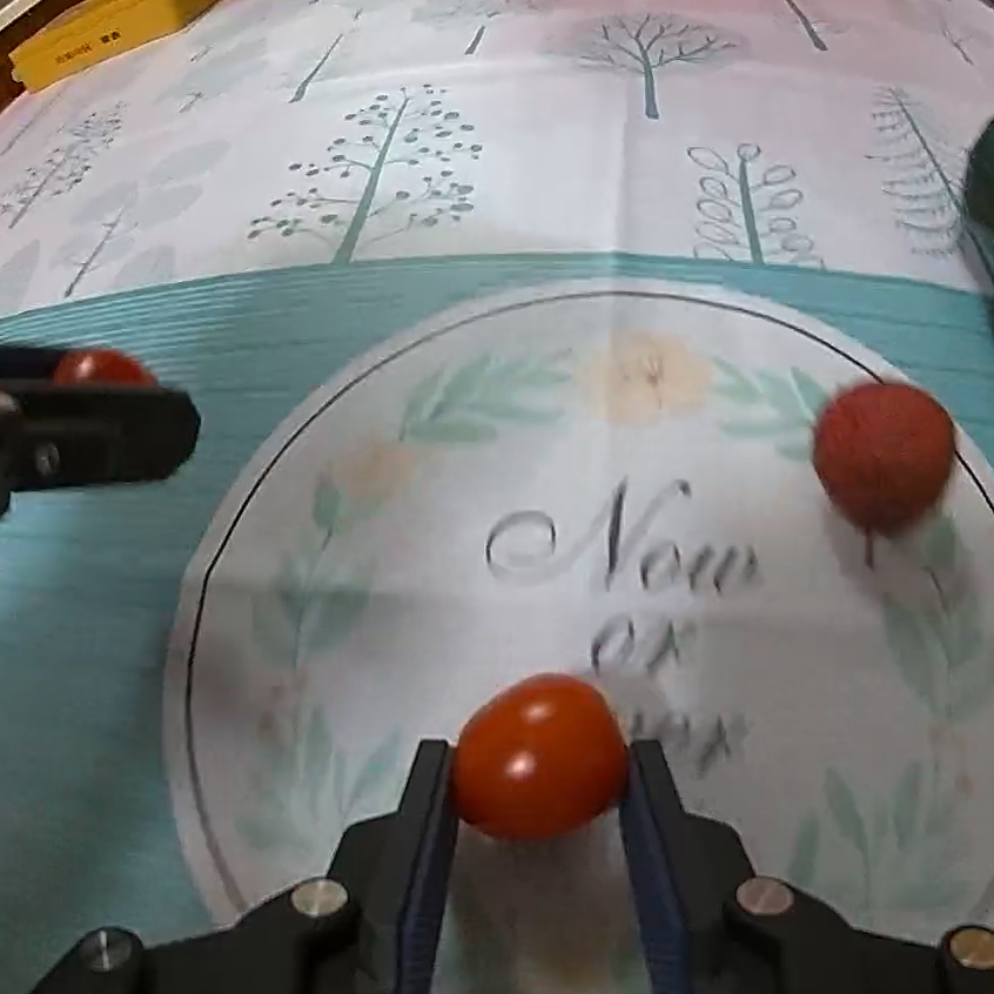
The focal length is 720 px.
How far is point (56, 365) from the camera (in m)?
0.116
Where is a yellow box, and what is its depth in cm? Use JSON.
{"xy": [80, 42], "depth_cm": 37.0}
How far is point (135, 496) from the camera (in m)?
0.172
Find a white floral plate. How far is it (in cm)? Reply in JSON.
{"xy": [564, 478], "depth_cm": 15.9}
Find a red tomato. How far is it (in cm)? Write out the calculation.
Location: (544, 753)
Opposite edges: (501, 694), (569, 830)
Apparent span = sqrt((569 - 501)**2 + (830 - 694)**2) = 152 px
Real span ~ 2.4 cm
Distance from the camera = focal length * real span / apparent span = 720 * 2.4 / 152 = 11.4 cm
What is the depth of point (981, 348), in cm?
16.6
